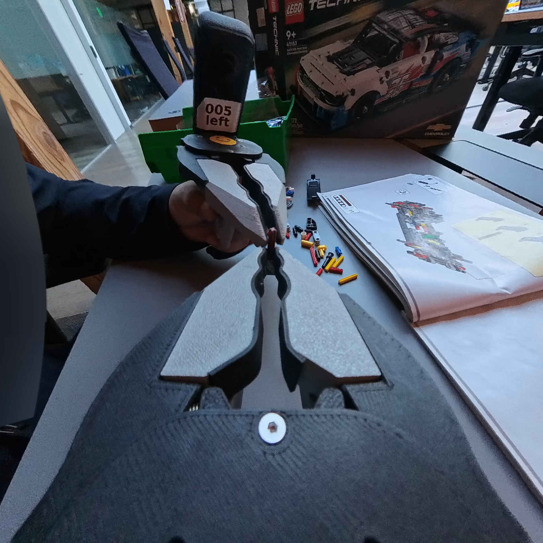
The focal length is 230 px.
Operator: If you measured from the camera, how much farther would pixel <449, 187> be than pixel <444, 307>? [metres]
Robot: The gap is 0.142 m.
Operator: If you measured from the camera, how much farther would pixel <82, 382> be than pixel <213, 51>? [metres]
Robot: The gap is 0.033 m.
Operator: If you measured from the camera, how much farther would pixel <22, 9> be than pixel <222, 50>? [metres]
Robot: The gap is 2.644 m.
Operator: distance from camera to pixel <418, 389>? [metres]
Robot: Estimated at 0.061 m.
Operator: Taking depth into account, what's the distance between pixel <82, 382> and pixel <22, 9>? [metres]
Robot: Looks like 5.150 m.
